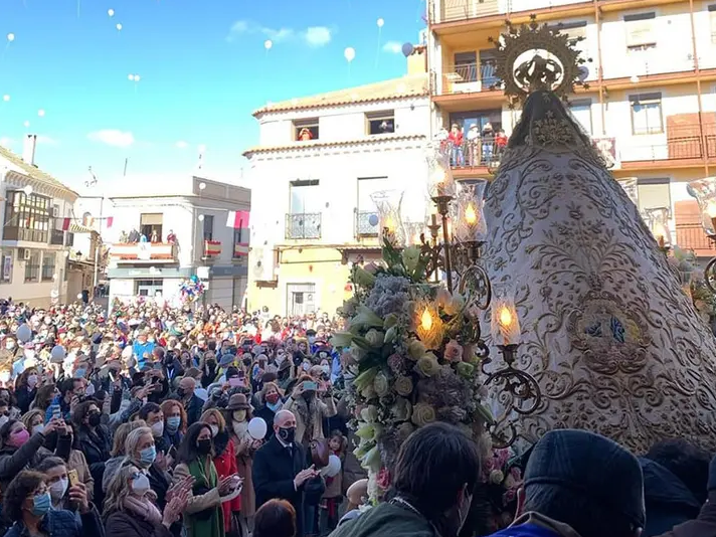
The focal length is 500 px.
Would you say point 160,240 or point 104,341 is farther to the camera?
point 160,240

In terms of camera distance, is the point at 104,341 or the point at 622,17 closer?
the point at 104,341

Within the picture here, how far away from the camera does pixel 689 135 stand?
51.5ft

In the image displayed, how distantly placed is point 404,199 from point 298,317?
6.36m

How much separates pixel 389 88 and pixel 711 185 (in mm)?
18653

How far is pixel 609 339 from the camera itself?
3.85 m

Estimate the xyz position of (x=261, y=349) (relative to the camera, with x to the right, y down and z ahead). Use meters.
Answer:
(-2.22, 1.87, 11.51)

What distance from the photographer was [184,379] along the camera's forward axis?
267 inches

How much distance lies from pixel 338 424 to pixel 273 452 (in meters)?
2.44

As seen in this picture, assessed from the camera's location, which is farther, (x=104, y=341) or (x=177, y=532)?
(x=104, y=341)

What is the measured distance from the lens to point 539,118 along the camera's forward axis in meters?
5.06

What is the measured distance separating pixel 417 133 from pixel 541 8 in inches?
231

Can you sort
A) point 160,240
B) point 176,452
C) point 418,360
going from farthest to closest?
point 160,240 > point 176,452 > point 418,360

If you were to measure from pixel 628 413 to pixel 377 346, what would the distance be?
6.92 ft

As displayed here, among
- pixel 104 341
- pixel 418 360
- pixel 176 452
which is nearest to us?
pixel 418 360

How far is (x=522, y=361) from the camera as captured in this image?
3908 mm

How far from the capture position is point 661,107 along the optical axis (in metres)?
16.4

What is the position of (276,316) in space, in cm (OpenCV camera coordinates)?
(-330, 192, 2005)

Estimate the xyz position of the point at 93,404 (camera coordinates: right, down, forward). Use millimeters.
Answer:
(-2506, 1288, 4708)

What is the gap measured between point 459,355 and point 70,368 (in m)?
8.78

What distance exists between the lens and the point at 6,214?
2757cm

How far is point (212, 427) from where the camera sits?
174 inches

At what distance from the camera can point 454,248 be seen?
3.61 meters
